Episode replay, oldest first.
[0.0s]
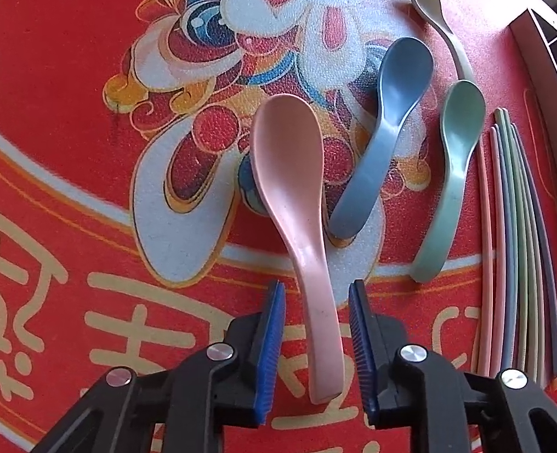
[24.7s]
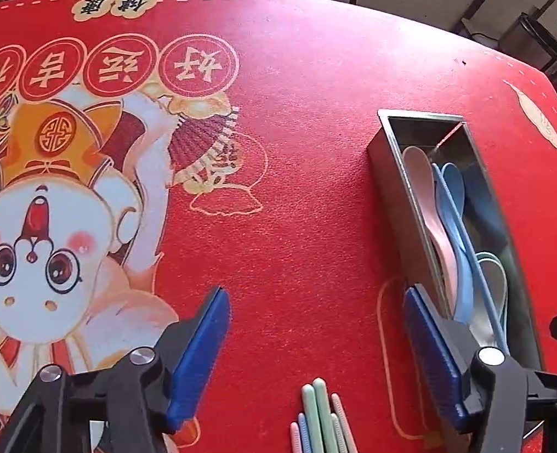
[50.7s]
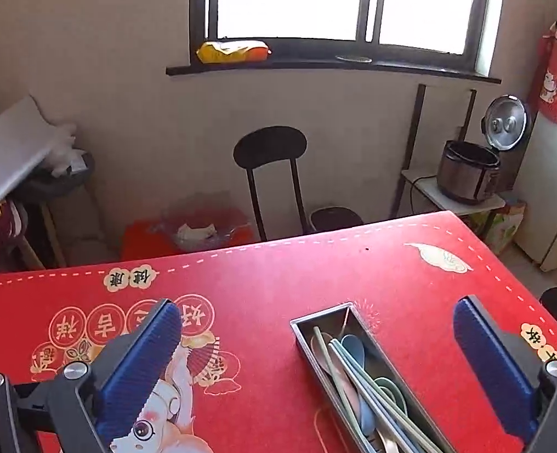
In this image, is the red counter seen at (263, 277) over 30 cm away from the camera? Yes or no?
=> Yes
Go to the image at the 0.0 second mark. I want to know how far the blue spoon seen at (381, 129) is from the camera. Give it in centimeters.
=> About 16.8 cm
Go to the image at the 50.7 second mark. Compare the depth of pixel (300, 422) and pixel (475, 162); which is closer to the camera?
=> Pixel (300, 422)
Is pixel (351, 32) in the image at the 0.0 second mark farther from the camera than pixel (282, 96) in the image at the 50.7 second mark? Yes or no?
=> No
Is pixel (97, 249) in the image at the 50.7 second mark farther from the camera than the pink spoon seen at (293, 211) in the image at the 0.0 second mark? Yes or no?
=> Yes
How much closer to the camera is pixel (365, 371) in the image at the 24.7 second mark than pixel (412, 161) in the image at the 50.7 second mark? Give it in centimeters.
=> 132.1 cm
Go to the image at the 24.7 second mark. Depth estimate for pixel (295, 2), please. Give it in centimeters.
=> About 32.7 cm
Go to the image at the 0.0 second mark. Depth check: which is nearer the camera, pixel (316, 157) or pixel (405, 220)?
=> Pixel (316, 157)
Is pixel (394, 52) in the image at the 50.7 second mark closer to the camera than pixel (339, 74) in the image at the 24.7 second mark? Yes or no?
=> No
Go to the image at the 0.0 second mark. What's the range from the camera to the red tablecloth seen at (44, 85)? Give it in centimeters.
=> About 14.2 cm
